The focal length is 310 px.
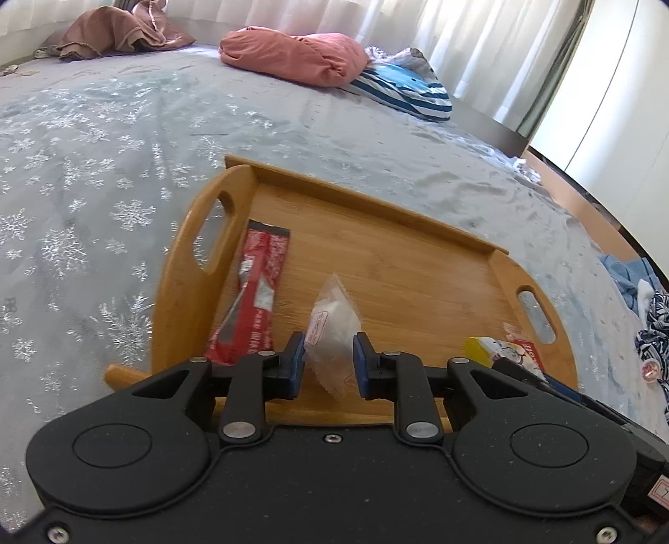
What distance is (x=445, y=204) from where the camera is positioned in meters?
0.473

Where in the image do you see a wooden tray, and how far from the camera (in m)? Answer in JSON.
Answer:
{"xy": [418, 260], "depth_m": 0.306}

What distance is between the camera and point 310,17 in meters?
1.168

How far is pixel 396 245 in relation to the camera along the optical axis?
1.027 ft

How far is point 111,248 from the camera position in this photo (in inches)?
7.07

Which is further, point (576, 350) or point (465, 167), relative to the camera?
point (465, 167)

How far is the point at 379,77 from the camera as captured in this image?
42.79 inches

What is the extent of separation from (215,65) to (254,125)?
0.608m

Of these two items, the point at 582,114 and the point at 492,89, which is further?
the point at 492,89

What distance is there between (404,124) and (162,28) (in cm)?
110.9

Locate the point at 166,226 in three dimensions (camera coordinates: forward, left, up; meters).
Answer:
(0.218, 0.131, 0.029)

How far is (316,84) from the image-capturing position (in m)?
0.873

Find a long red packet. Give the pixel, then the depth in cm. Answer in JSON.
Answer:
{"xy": [250, 301], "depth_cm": 16.8}

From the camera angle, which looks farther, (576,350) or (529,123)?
(529,123)

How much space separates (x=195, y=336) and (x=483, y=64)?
1.809m

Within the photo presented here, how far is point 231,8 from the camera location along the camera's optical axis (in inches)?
42.98

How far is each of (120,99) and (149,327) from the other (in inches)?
17.86

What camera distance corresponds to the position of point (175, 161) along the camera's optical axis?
0.948 feet

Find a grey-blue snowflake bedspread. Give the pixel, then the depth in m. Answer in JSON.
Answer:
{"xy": [104, 167], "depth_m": 0.239}

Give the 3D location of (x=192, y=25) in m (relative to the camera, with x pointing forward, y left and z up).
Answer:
(1.116, 0.720, 1.210)

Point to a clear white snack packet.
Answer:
[332,330]
